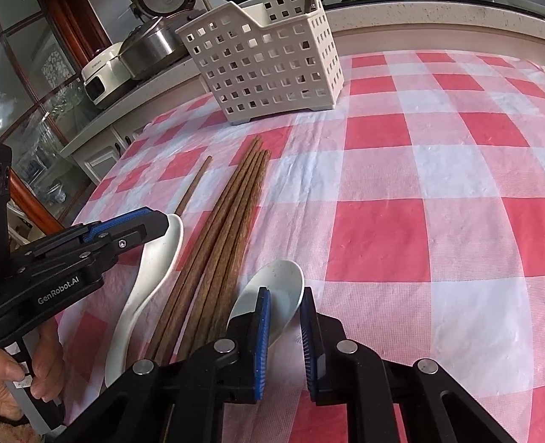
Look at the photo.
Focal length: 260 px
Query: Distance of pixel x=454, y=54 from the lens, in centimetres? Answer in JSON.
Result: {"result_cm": 28.6}
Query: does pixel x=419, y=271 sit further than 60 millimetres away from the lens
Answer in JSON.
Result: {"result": true}
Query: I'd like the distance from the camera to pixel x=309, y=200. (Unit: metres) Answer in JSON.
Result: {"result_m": 0.177}
